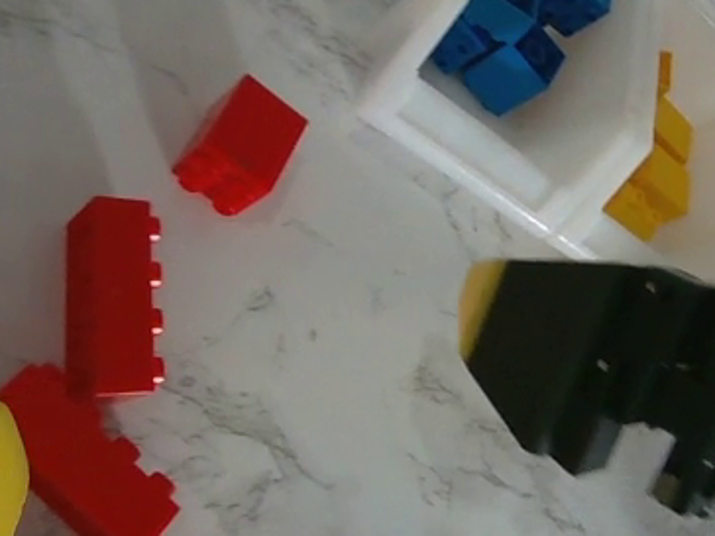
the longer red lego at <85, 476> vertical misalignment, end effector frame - 10 cm down
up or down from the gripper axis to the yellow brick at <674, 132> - down
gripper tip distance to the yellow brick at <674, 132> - 43 cm
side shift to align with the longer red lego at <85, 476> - 9 cm to the left
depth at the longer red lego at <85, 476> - 22 cm
